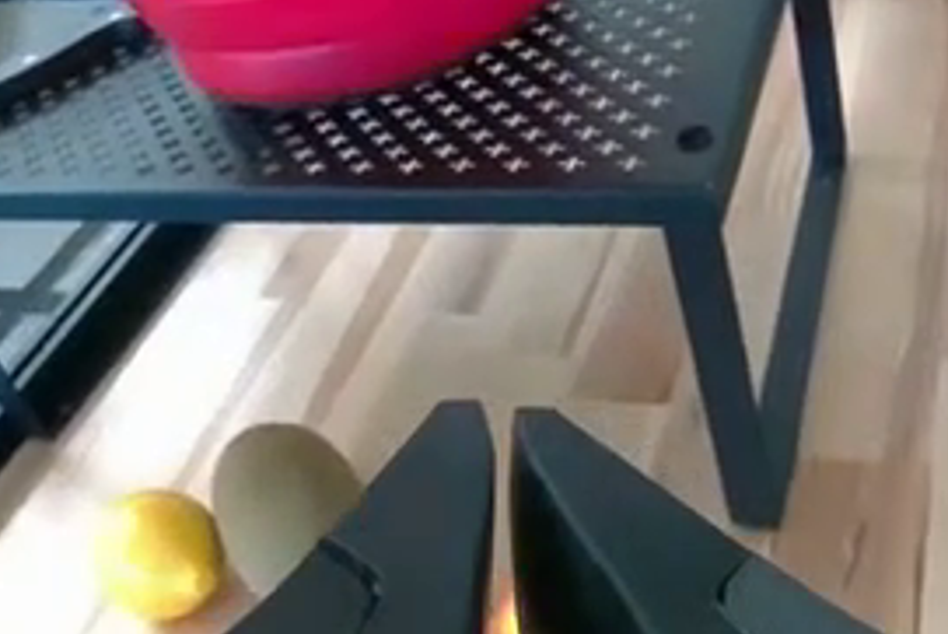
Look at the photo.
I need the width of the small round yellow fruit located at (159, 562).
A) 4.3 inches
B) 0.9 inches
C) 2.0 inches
C) 2.0 inches
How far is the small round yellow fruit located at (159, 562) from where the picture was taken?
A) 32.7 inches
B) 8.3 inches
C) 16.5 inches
C) 16.5 inches
